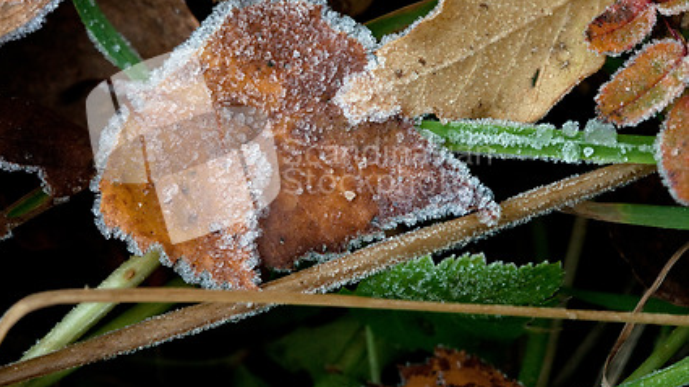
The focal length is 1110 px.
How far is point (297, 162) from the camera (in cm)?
14.4
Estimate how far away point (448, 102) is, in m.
0.145
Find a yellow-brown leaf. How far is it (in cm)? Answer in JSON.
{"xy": [488, 46], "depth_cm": 14.6}
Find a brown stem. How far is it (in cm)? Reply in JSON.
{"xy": [320, 276], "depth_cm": 14.6}
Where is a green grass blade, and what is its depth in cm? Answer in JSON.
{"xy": [539, 141], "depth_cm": 14.5}
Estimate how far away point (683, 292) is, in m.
0.158
